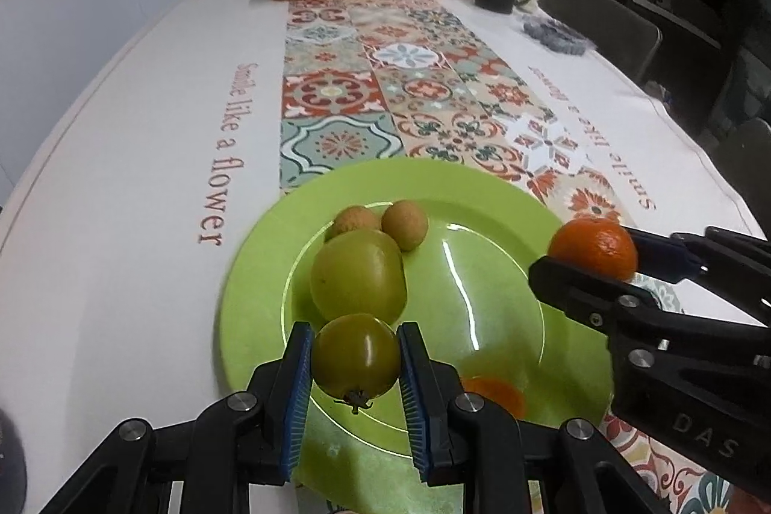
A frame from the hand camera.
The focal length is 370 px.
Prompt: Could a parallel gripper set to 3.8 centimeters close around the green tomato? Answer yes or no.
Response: Yes

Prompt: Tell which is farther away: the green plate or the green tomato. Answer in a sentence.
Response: It would be the green plate.

